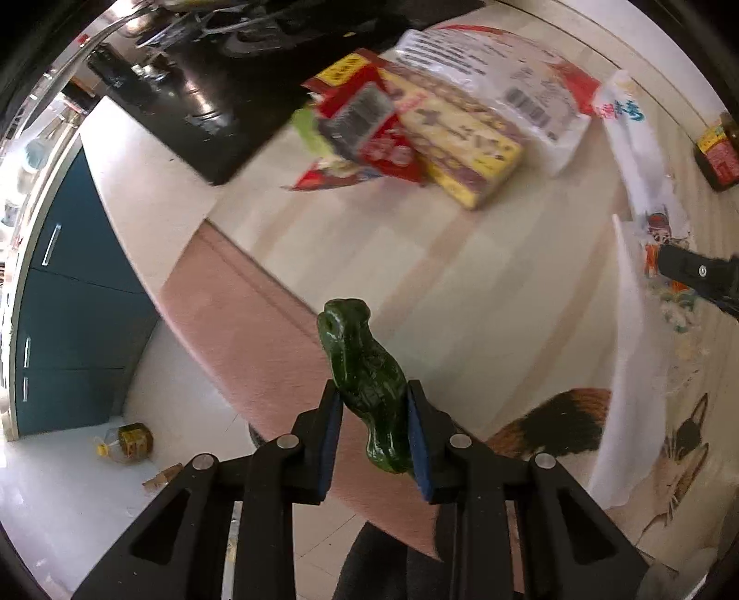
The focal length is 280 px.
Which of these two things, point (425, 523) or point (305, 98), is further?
point (305, 98)

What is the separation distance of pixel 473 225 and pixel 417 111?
76mm

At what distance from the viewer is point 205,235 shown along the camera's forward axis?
0.16 metres

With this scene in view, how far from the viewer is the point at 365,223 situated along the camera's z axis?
0.15m

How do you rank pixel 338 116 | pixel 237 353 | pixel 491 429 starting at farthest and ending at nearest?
pixel 237 353
pixel 491 429
pixel 338 116

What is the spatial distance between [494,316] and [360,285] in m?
0.07

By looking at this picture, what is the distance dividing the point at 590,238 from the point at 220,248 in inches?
9.19

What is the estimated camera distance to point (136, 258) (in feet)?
0.57

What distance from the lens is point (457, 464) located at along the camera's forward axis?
0.06m

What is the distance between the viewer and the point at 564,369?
130 millimetres

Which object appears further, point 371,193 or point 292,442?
point 371,193

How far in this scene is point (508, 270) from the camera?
140mm

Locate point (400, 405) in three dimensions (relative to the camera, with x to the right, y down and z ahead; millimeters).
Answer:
(11, 35, 100)

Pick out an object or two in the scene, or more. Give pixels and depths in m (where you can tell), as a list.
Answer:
- black stove (208, 93)
- oil bottle (125, 443)
- striped countertop (462, 277): 0.143 m
- yellow box (462, 143): 0.129 m
- red packet (370, 134): 0.124 m

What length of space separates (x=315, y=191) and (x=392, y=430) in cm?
13.6

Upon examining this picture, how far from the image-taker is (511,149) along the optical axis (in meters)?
0.12

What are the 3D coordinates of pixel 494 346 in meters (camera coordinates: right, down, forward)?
(0.065, 0.019, 0.138)

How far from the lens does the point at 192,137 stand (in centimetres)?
17.8
